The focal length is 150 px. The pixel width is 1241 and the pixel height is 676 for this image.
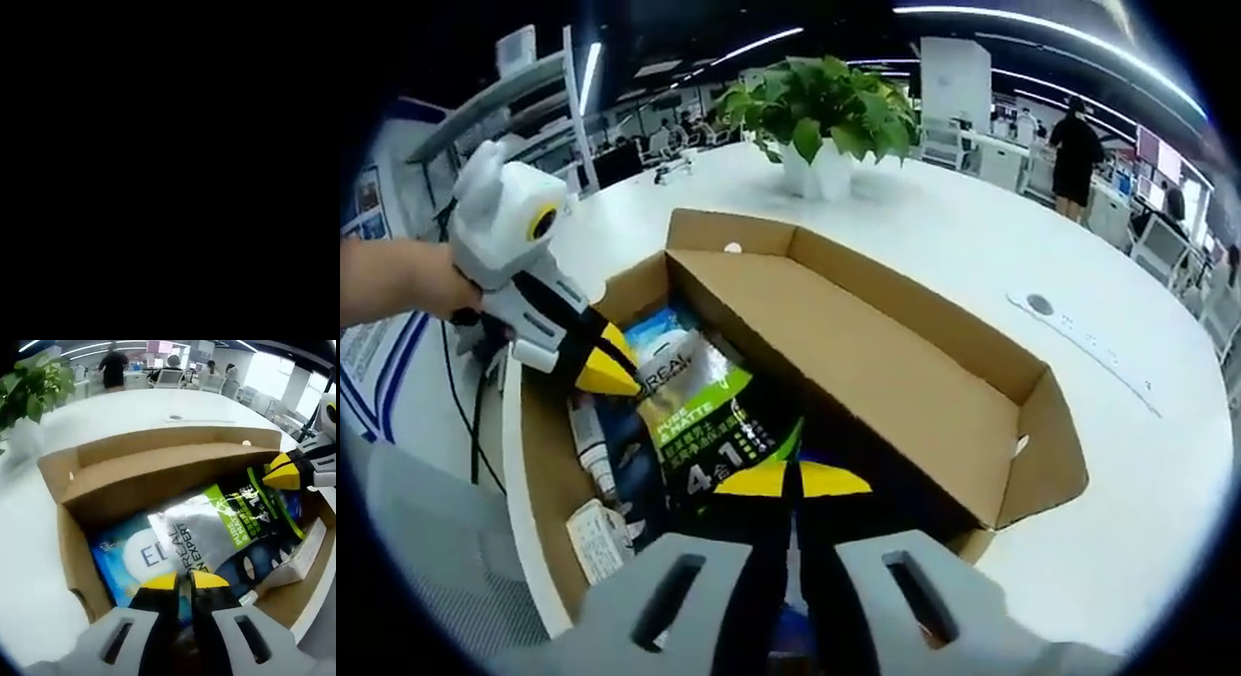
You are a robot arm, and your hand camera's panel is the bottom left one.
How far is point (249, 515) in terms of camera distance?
138 mm

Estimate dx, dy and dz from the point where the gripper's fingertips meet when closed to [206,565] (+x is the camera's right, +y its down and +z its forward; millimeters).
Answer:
(21, 1, -3)

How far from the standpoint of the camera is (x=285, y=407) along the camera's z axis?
2545 millimetres

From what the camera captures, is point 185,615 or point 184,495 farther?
point 184,495

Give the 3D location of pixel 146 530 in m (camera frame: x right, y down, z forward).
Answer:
(-0.020, 0.021, 0.138)

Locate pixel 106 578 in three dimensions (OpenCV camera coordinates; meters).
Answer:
(-0.055, 0.059, 0.109)

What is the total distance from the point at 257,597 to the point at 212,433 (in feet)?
1.02

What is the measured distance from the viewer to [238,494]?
0.15m

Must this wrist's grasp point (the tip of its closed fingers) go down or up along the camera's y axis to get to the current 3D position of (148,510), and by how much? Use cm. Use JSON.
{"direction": "up", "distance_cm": 4.7}

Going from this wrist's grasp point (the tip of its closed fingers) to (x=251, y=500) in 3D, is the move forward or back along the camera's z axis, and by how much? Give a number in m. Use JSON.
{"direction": "forward", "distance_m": 0.021}

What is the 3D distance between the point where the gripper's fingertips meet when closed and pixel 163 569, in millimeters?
18

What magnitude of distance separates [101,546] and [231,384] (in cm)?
437.7

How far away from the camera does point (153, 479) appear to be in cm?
12.0

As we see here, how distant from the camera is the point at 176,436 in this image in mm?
255

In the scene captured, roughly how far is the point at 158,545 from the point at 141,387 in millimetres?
3018

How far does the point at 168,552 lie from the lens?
0.13m

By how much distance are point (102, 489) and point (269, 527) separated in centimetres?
16.4

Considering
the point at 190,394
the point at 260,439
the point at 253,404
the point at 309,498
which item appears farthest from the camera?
the point at 253,404

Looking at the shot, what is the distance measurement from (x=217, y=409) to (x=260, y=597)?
700mm

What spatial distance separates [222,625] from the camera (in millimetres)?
42

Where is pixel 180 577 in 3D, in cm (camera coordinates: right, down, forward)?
(0.9, 6.0, 11.7)

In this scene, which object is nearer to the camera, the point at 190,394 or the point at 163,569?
the point at 163,569

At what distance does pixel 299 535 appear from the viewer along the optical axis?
122 mm

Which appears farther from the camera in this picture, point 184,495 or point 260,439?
point 260,439

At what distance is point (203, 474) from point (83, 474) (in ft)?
0.47

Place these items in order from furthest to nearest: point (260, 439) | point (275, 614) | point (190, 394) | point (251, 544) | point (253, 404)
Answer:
point (253, 404), point (190, 394), point (260, 439), point (251, 544), point (275, 614)

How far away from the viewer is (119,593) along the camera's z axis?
103 millimetres
